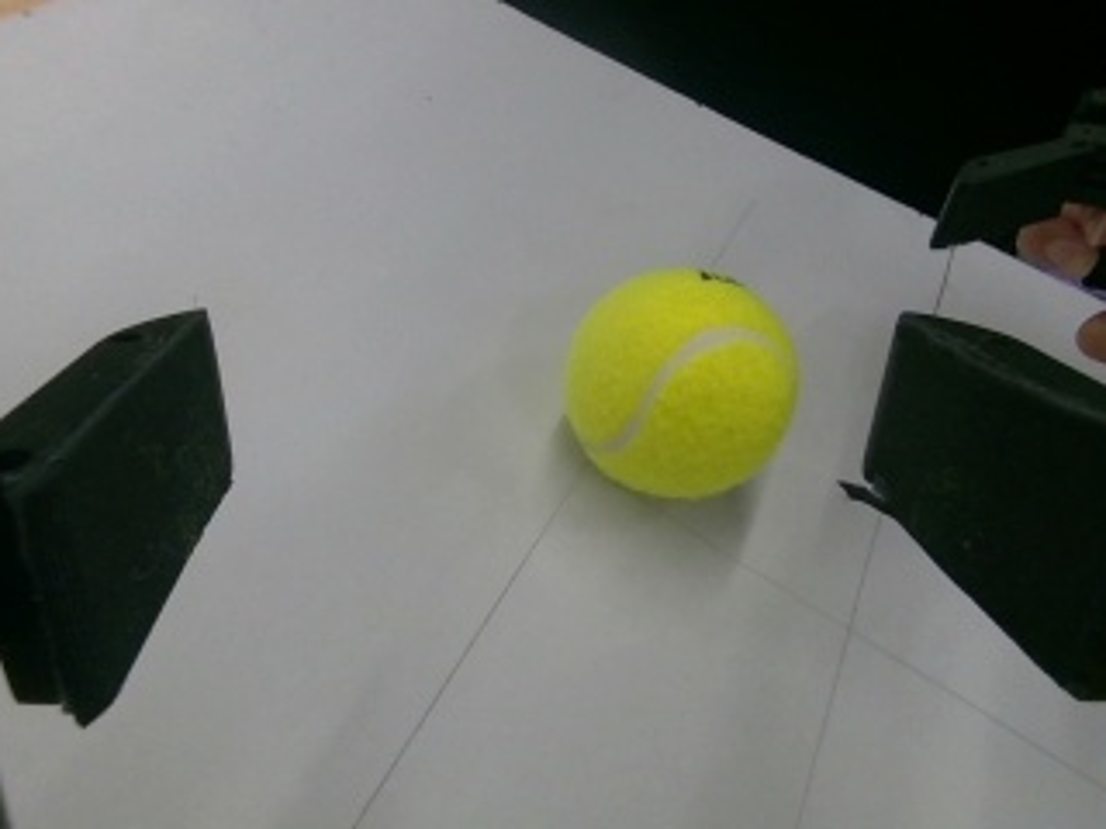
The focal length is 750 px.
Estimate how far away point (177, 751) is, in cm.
16.5
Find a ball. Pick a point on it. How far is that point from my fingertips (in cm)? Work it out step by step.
Where the fingertips would meet: at (533, 382), depth ≈ 10.8 cm
Ball: at (686, 385), depth ≈ 19.0 cm
Ahead = object depth - fingertip depth = 19.0 - 10.8 = 8.2 cm
Right of the fingertips ≈ 4.2 cm
Down from the fingertips ≈ -0.3 cm
Distance = √(ahead² + right² + down²) = √(8.2² + 4.2² + (-0.3)²) = 9.2 cm
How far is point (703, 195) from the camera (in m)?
0.347
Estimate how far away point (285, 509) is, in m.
0.205
